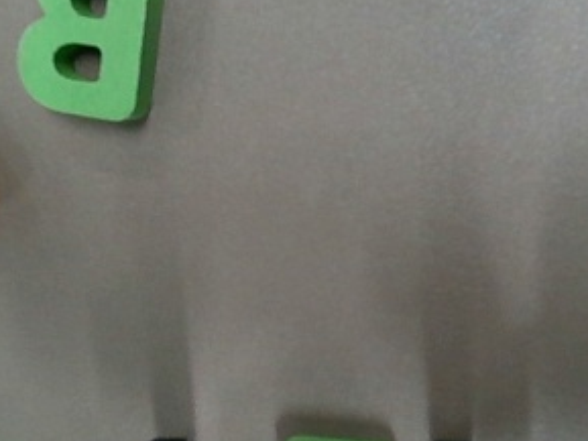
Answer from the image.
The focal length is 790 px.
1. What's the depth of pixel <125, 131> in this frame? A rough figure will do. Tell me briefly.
From the lens, pixel <125, 131> is about 158 millimetres away.
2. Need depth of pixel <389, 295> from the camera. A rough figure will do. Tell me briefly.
From the lens, pixel <389, 295> is about 151 millimetres away.
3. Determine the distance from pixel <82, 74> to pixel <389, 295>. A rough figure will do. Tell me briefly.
Between pixel <82, 74> and pixel <389, 295>, the distance is 74 millimetres.
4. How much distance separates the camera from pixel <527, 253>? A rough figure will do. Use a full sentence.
In this image, the depth of pixel <527, 253> is roughly 144 millimetres.
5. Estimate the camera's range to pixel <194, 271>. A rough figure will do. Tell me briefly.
The camera depth at pixel <194, 271> is 159 millimetres.
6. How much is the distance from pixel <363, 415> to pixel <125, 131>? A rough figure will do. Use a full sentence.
A straight line from pixel <363, 415> to pixel <125, 131> would be 73 millimetres long.
